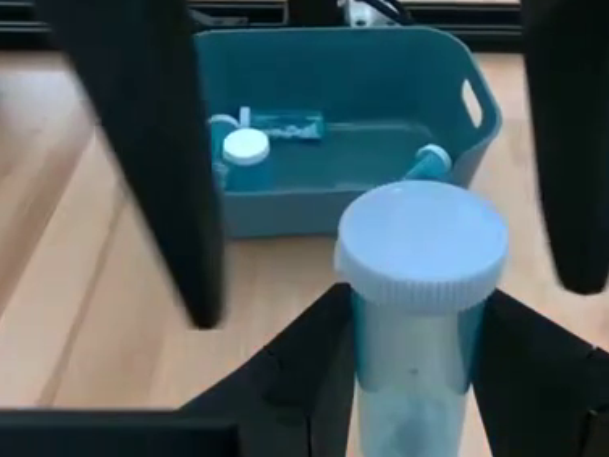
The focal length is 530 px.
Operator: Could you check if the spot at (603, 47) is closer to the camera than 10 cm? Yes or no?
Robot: yes
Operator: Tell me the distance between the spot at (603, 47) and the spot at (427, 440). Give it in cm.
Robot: Approximately 7.0 cm.
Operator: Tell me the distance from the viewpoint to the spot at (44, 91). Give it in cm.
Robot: 47.2 cm or so.
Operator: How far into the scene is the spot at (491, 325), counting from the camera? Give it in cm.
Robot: Its depth is about 8.4 cm.
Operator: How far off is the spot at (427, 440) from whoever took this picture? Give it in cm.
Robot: The spot at (427, 440) sits about 9.1 cm away.
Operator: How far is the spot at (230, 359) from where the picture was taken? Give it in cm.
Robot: 28.5 cm.
